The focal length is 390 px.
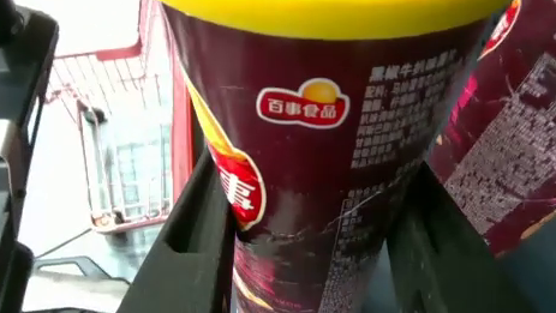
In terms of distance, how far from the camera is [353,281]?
11.0cm

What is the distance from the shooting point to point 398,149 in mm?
69

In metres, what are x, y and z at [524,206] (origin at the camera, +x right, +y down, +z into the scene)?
(0.113, 0.023, 0.179)

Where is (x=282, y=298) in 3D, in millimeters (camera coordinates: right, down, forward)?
(1, 41, 113)

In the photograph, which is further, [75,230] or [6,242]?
[75,230]

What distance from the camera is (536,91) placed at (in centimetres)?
15.0

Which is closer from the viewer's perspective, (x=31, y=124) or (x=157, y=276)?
(x=157, y=276)

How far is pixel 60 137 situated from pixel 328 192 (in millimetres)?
1631

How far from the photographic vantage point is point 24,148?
17.84 inches

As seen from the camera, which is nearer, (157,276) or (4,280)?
(157,276)

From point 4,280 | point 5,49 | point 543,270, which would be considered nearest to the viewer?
point 543,270

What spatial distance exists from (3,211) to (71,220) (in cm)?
94.8

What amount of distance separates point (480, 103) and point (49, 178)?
4.927 feet

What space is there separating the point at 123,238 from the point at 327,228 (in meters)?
1.25

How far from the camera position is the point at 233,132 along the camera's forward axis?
0.219 ft

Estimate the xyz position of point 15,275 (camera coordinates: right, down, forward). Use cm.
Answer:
(-28.4, 12.9, 41.9)

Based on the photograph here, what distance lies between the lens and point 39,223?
1.27m

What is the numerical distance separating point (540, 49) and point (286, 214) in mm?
119

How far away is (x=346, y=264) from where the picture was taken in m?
0.10

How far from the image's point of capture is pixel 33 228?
1.26 meters

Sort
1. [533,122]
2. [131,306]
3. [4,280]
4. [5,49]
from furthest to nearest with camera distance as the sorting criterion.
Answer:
1. [5,49]
2. [4,280]
3. [533,122]
4. [131,306]

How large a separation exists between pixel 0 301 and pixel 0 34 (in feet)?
1.07

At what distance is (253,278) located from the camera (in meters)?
0.11
